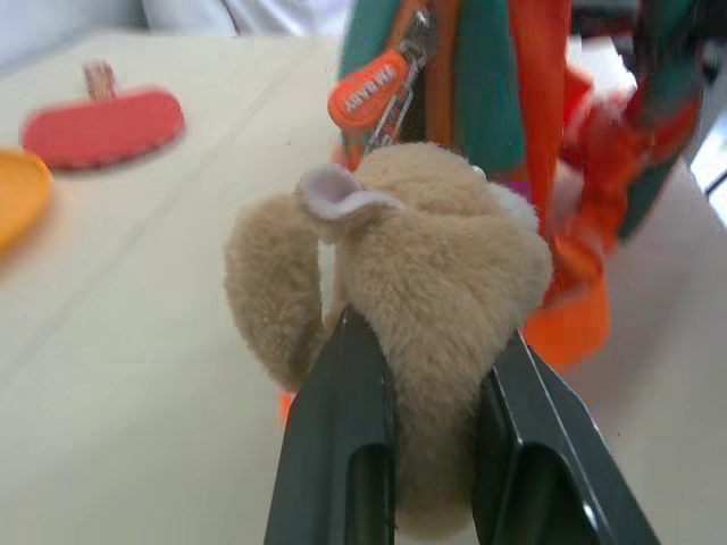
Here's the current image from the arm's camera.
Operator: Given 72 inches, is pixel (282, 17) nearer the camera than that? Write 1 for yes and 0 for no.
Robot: 1
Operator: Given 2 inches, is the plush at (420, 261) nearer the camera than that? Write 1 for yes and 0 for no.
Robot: 0
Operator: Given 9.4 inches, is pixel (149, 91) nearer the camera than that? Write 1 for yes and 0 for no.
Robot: 0
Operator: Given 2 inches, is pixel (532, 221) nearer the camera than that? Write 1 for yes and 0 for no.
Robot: 0
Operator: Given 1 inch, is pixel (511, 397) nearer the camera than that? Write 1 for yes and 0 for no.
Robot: 0
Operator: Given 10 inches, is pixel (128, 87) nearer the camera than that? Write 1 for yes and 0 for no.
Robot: 0
